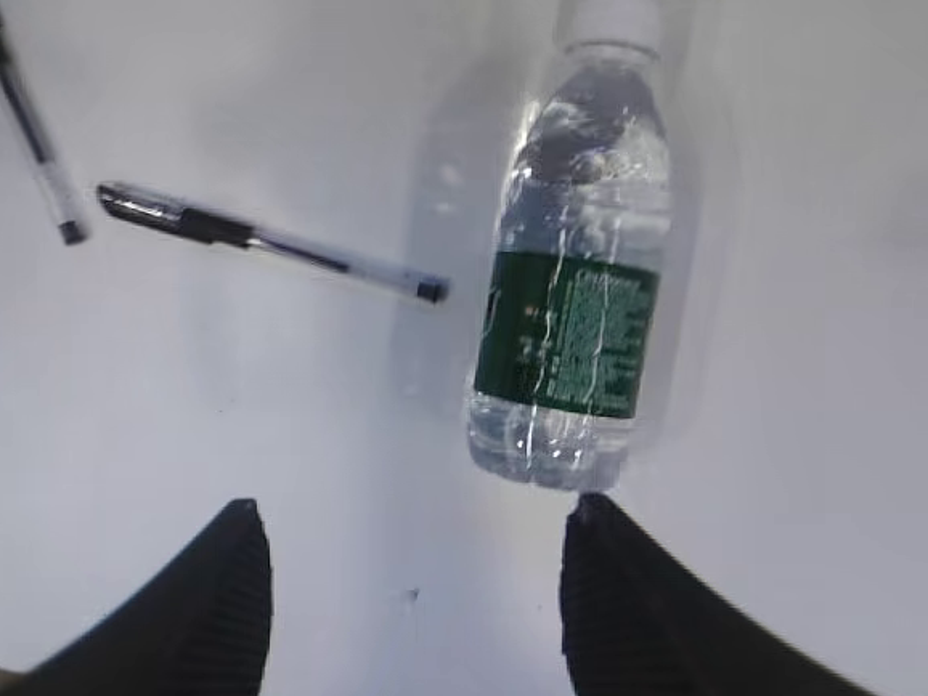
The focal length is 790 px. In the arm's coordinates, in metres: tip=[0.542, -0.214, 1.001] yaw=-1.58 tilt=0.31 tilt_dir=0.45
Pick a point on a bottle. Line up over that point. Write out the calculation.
Bottle: at (586, 207)
Where the gripper would land: (471, 340)
Offset right in the image ≈ 0.041 m
Offset up in the image ≈ 0.052 m
Image right, in the arm's axes = (cos(yaw), sin(yaw)) = (cos(-1.58), sin(-1.58)) = (-0.009, -1.000)
Image up, in the arm's axes = (-sin(yaw), cos(yaw)) = (1.000, -0.009)
Move = offset right * image right + offset up * image up = 0.041 * (-0.009, -1.000) + 0.052 * (1.000, -0.009) = (0.052, -0.041) m
New position = tip + move = (0.542, -0.214) + (0.052, -0.041) = (0.594, -0.255) m
Distance to move = sqrt(0.052^2 + (-0.041)^2) = 0.066 m
Lined up already (within 0.02 m)? 0.066 >= 0.02, so no
